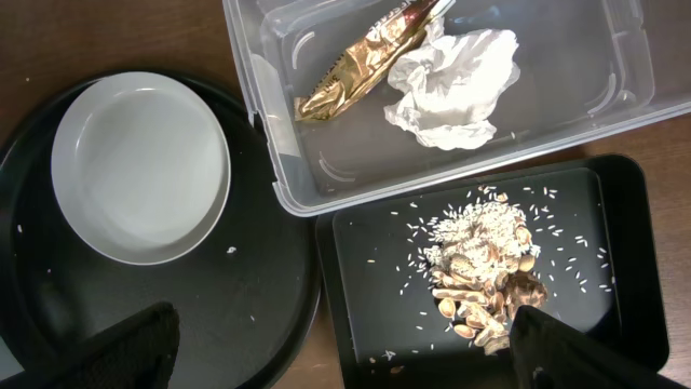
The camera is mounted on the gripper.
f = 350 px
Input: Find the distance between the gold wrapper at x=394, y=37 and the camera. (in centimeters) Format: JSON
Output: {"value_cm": 30.3}
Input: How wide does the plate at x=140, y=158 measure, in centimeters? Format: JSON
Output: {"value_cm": 17.9}
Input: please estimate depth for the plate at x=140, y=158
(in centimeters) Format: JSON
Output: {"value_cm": 35.6}
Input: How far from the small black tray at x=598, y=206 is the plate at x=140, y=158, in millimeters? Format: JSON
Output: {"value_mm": 444}
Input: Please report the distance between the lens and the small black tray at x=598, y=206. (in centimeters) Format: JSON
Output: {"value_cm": 31.7}
